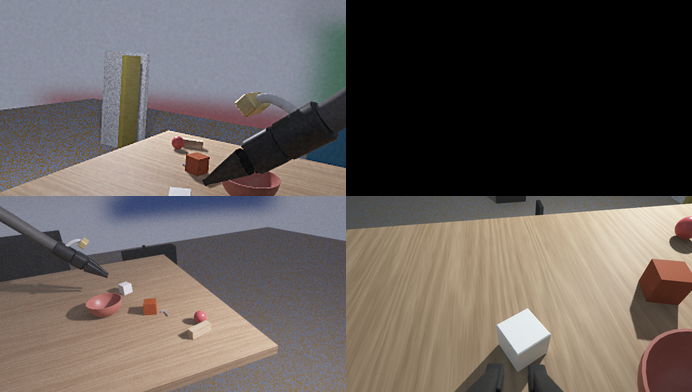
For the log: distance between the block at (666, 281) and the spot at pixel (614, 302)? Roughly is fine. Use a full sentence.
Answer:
The direct distance between the block at (666, 281) and the spot at pixel (614, 302) works out to 6 cm.
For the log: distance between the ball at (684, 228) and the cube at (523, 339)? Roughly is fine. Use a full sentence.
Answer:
The direct distance between the ball at (684, 228) and the cube at (523, 339) works out to 37 cm.
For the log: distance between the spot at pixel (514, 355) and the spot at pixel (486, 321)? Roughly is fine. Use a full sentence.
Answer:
The direct distance between the spot at pixel (514, 355) and the spot at pixel (486, 321) works out to 8 cm.
